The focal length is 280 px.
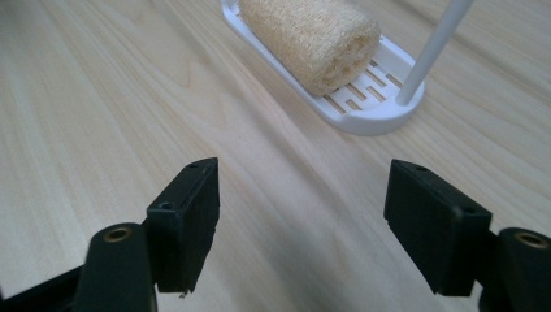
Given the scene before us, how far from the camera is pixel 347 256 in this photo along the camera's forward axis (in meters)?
0.136

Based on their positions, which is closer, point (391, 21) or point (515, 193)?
point (515, 193)

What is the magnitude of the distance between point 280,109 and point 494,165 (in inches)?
5.01

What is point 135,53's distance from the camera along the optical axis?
0.198 metres

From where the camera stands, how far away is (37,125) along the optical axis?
17.0 cm

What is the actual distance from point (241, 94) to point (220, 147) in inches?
1.60

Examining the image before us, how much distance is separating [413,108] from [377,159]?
3.5 cm

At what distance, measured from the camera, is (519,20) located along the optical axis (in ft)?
0.713

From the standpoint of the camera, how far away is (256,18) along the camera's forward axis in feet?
0.551

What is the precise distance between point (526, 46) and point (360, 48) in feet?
0.481

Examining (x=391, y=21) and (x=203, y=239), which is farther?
(x=391, y=21)

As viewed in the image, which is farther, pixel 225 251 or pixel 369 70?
pixel 369 70

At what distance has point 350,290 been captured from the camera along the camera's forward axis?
0.129m

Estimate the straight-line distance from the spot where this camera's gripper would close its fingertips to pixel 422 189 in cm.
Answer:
4.7

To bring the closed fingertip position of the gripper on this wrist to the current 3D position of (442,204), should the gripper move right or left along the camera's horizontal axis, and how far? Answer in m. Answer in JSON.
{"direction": "right", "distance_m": 0.034}

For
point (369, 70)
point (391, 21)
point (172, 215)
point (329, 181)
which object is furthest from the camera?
point (391, 21)

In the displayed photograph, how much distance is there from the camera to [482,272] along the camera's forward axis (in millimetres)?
67

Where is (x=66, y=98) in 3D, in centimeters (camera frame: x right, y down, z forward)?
(-13.4, -3.7, 18.0)

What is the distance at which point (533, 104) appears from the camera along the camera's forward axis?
0.180 meters

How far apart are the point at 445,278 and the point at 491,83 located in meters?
0.174

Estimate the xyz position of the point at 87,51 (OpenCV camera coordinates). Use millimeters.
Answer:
(-133, -74, 200)

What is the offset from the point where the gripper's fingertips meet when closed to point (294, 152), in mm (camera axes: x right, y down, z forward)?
(2, -8, 50)

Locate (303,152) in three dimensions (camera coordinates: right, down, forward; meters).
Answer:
(0.016, -0.002, 0.162)

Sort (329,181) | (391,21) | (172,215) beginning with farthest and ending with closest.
1. (391,21)
2. (329,181)
3. (172,215)

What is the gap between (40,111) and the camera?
6.90 inches

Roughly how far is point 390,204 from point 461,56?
16.3 cm

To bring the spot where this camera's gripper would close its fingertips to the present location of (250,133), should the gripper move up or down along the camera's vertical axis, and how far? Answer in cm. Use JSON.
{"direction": "up", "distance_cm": 2.0}
